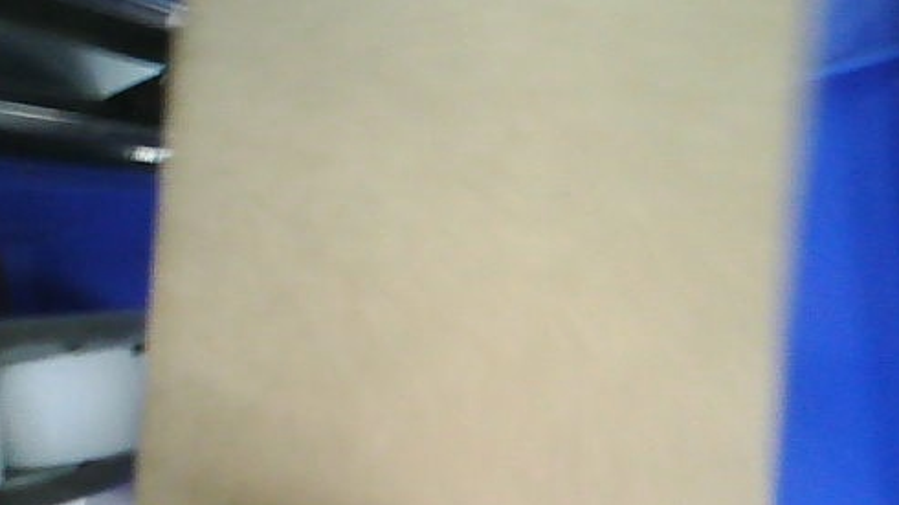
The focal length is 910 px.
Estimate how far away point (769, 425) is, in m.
0.076
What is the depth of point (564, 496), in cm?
7.7
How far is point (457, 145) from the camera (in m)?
0.078
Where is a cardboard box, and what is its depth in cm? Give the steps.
Location: (461, 336)
Endpoints: (148, 388), (774, 429)
Span in the image = √((774 − 148)² + (429 − 388)²) = 627 px
Real span ≈ 5.4 cm
Depth = focal length × real span ÷ span in the image = 910 × 5.4 ÷ 627 = 7.8 cm
